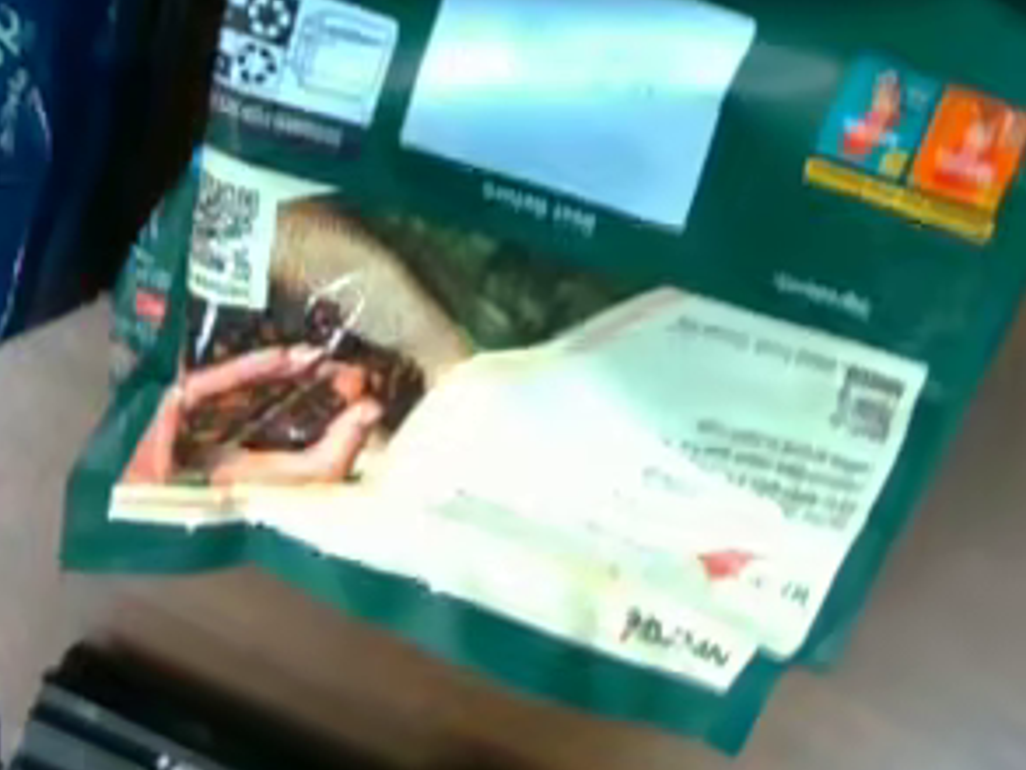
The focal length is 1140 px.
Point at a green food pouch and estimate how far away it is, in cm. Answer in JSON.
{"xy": [597, 243], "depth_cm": 23.0}
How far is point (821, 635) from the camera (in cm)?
27.2
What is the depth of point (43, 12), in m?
0.26
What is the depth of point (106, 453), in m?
0.27
